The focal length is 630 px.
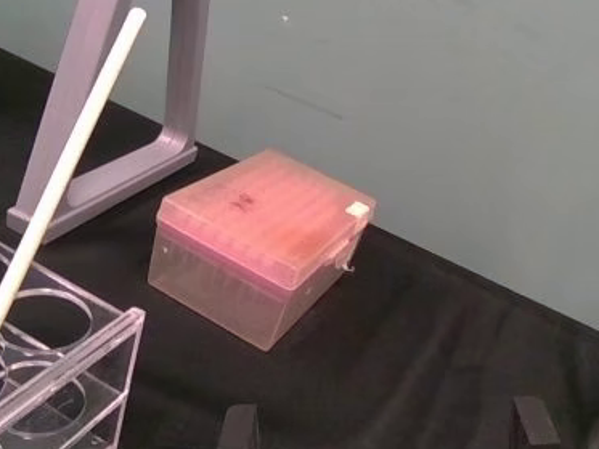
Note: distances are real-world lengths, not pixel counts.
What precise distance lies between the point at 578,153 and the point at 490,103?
111 mm

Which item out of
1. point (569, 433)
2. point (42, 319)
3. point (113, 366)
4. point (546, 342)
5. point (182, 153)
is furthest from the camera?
point (182, 153)

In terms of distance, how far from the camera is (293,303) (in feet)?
1.064

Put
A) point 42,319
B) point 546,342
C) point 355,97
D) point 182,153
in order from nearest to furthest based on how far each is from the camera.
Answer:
point 42,319, point 546,342, point 182,153, point 355,97

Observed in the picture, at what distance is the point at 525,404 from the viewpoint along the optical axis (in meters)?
0.167

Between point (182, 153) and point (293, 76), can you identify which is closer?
point (182, 153)

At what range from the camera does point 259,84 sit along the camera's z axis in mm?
792

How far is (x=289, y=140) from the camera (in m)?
0.805

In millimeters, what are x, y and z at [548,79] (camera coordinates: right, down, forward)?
(268, -157, 655)

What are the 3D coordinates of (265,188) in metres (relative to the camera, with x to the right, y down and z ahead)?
(-0.019, -0.021, 0.371)

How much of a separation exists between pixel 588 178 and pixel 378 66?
0.883 feet

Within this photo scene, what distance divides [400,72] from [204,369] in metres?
0.499

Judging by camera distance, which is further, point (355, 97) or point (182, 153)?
point (355, 97)

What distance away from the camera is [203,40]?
42.1 centimetres

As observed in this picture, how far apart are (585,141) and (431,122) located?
0.171 metres

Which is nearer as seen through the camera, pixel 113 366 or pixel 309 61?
pixel 113 366

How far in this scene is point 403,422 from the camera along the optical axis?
32.0 cm

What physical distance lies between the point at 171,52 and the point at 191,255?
16.7cm

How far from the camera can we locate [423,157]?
2.439 feet

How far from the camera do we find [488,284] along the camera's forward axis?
46.1cm

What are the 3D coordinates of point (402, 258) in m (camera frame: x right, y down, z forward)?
(0.075, 0.025, 0.457)

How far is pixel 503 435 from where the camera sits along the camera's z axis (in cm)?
33.2

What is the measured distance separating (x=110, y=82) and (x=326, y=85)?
0.586m
